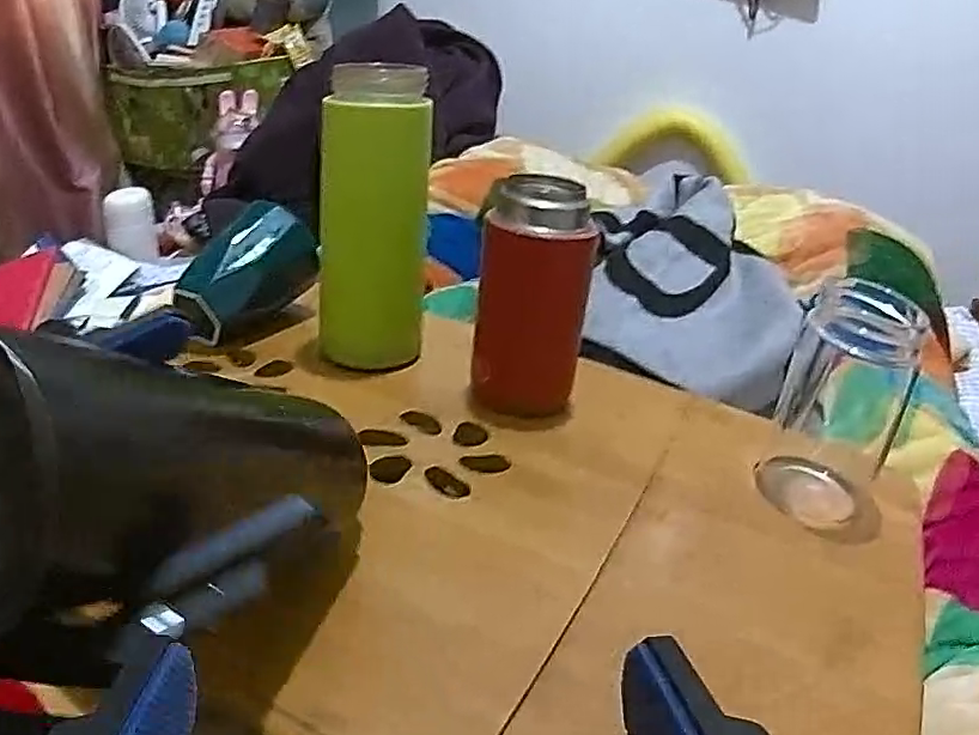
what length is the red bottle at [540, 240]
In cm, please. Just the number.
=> 13
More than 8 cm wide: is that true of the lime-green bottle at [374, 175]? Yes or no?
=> No
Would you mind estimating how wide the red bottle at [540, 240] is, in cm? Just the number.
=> 6
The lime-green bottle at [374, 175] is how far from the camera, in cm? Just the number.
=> 38
